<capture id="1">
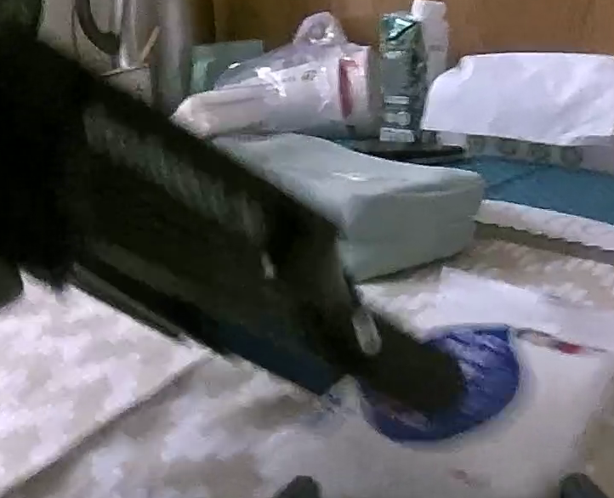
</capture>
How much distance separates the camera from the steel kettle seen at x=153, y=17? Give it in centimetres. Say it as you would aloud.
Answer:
sixty-five centimetres
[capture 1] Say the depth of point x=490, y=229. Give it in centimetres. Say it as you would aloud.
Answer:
thirty-one centimetres
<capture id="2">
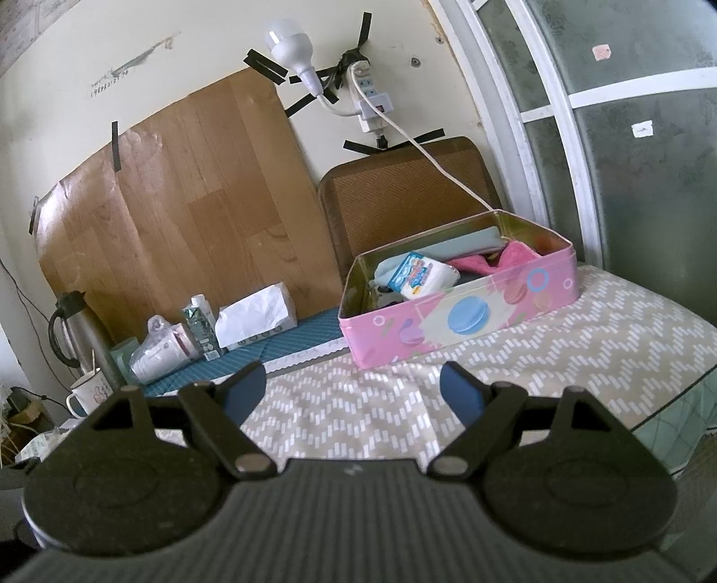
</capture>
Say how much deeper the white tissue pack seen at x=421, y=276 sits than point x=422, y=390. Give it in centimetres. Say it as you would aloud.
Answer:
eleven centimetres
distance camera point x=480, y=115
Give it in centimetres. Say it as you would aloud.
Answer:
sixty-three centimetres
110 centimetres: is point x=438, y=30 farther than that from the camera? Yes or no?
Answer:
no
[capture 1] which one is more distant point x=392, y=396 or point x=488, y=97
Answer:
point x=488, y=97
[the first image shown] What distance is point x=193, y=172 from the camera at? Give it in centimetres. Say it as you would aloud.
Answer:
ten centimetres
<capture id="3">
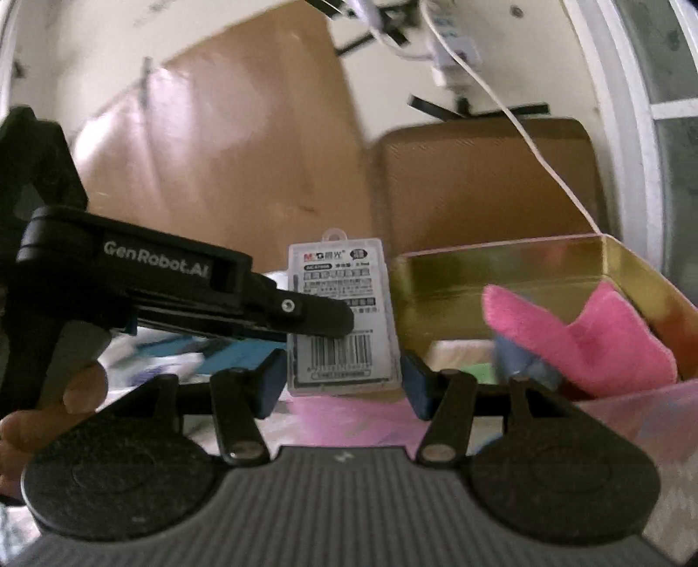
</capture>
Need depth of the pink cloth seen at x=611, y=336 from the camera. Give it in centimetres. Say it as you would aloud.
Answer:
twenty centimetres
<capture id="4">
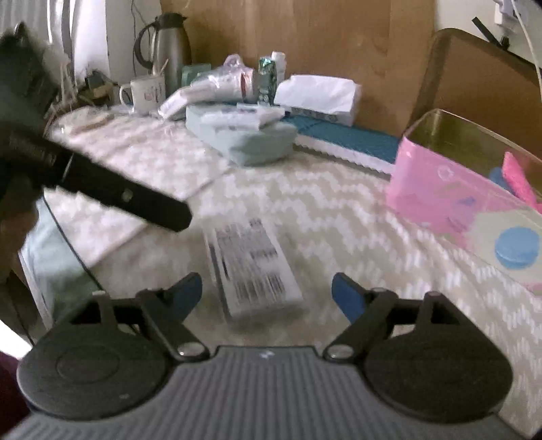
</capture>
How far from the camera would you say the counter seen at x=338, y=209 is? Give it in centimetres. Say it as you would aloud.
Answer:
twenty-two centimetres
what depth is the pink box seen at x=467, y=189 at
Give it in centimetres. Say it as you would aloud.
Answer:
fifteen centimetres
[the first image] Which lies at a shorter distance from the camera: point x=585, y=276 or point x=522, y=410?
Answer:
point x=522, y=410
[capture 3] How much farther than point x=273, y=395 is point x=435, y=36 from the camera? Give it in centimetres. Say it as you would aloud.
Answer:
twenty-two centimetres
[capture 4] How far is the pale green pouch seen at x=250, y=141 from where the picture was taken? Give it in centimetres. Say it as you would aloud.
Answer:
twenty-six centimetres
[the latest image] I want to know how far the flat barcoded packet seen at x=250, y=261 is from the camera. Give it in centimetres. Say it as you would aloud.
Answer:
seventeen centimetres
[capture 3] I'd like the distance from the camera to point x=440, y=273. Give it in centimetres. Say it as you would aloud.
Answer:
forty-two centimetres
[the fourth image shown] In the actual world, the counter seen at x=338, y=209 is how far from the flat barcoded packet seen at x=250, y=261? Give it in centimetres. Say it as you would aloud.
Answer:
nine centimetres
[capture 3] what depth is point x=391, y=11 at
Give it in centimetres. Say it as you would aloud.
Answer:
thirty-seven centimetres
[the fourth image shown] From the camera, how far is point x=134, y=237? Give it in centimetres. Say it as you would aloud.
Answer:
nineteen centimetres
